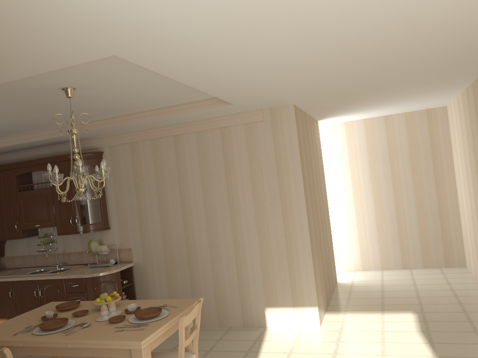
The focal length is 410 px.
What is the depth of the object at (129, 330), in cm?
285.2
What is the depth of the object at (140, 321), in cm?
310.7
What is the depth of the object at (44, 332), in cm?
310.9
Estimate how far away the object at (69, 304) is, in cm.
361.9
